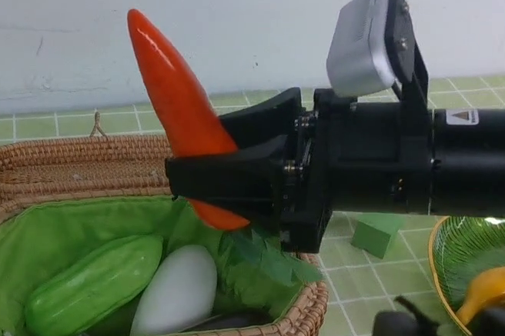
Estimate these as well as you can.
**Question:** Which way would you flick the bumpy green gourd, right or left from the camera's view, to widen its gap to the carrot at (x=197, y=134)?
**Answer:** left

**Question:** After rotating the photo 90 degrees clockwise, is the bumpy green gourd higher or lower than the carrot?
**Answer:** higher

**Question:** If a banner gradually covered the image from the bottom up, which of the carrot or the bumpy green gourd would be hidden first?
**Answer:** the bumpy green gourd

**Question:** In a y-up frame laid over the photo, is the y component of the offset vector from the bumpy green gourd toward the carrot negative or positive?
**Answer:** positive

